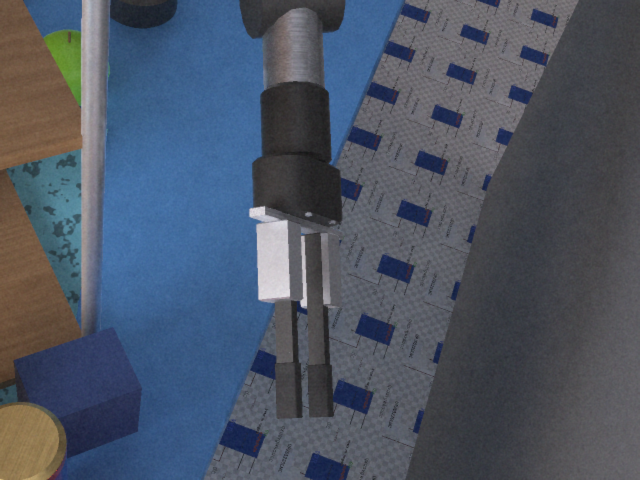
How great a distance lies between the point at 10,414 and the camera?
565mm

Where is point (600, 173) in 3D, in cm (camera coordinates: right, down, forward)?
(28.7, -6.8, 104.2)

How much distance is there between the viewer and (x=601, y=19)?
142.1 centimetres

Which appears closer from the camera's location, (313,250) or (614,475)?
(614,475)

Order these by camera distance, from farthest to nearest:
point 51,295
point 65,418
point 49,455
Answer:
1. point 51,295
2. point 65,418
3. point 49,455

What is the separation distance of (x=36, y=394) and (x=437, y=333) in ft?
4.319

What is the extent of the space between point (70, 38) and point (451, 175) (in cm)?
139.2

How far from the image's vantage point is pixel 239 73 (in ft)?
3.129

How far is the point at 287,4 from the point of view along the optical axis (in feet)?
2.245

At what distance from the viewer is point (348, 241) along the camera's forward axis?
78.49 inches

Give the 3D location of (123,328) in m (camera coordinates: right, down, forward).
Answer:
(-0.148, 0.067, 0.768)

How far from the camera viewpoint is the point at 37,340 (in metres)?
0.735

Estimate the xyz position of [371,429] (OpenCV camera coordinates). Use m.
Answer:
(0.089, 0.327, 1.756)

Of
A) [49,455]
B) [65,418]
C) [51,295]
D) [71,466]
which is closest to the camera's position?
[49,455]

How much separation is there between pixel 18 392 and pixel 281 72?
27.9cm

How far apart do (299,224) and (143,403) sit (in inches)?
7.36

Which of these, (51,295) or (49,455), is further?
(51,295)

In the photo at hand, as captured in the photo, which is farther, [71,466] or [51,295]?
[51,295]

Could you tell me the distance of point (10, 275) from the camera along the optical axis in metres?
0.763

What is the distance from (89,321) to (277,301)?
13.7cm

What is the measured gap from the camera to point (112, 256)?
2.640 feet

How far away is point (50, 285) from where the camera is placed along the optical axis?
30.09 inches

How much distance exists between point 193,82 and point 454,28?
1612mm
